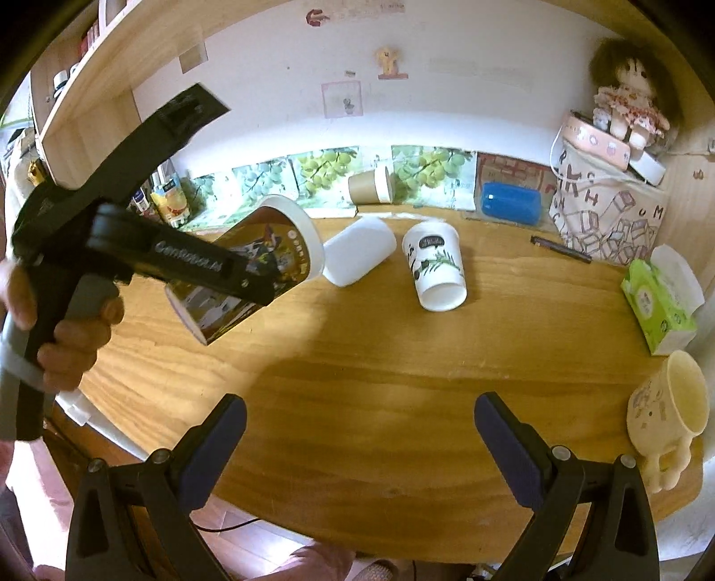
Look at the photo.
### Given the spot at (237, 378) and the spot at (429, 526), return the one closer to the camera.
the spot at (429, 526)

### Depth order question: does the spot at (254, 183) come after the spot at (596, 255) going away from the camera? (Y/N)
Y

### Please compute the straight-line distance between the spot at (410, 109) and the spot at (254, 183). Round it. Don't use digits.
thirty-eight centimetres

### The spot at (460, 91) is how far from the camera? Round it. Don't use digits.
thirty-two centimetres

### What distance is there between the spot at (237, 378) and the spot at (170, 326)? Round it. Don't use digits.
eighteen centimetres

